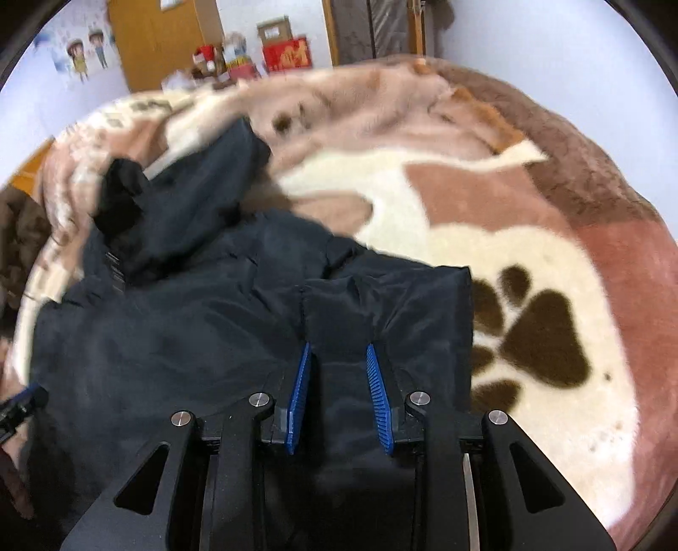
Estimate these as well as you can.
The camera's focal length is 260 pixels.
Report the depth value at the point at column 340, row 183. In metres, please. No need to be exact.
About 0.27 metres from the camera.
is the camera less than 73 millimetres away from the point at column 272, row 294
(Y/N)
N
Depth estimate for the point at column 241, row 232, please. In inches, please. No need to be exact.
It's roughly 7 inches from the lens.
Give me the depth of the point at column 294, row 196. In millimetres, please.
Roughly 263 millimetres from the viewpoint.
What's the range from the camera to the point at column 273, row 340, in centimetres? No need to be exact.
Looks like 14 centimetres.
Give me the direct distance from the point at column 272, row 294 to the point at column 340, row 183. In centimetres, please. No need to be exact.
17 centimetres
